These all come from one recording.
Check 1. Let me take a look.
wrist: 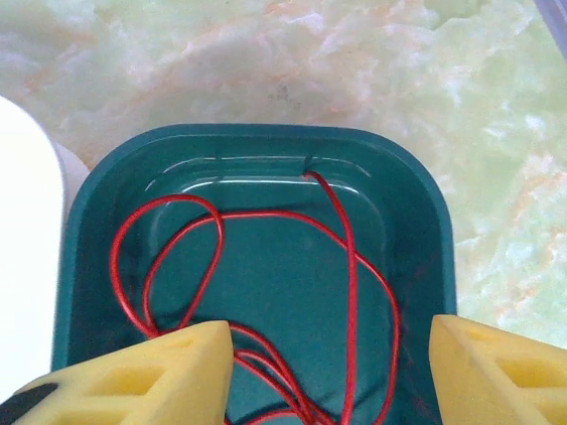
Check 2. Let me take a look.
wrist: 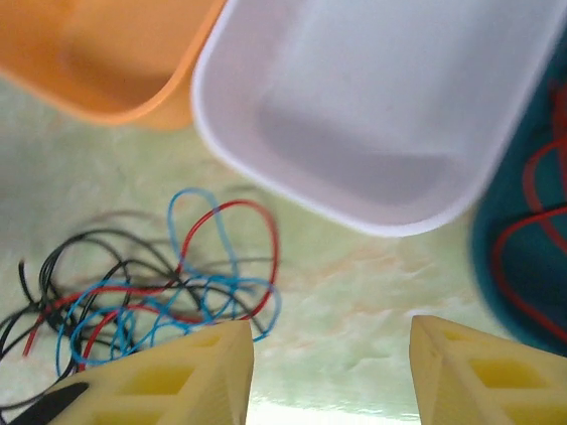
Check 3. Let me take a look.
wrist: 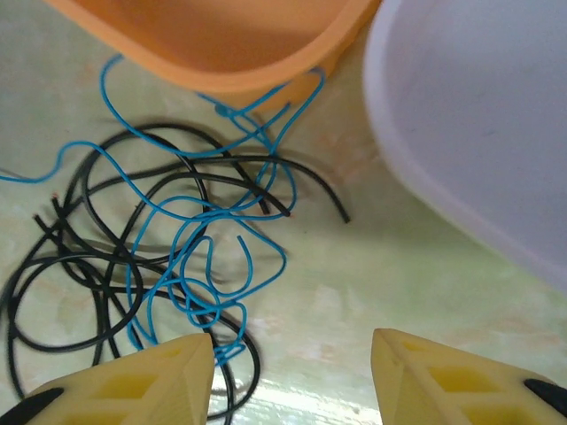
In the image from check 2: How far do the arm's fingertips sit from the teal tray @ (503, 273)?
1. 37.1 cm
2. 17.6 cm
2

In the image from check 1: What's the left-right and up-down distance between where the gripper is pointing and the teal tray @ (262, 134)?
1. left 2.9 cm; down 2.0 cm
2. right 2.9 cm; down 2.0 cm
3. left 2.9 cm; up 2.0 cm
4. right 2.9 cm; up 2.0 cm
3

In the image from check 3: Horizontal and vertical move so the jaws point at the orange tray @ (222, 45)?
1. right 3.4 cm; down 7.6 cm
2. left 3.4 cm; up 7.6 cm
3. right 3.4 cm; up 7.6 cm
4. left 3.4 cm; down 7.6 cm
2

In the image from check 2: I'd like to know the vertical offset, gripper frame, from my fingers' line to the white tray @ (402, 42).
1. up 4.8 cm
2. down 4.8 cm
1

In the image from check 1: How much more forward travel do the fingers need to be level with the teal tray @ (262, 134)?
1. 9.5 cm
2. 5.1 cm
1

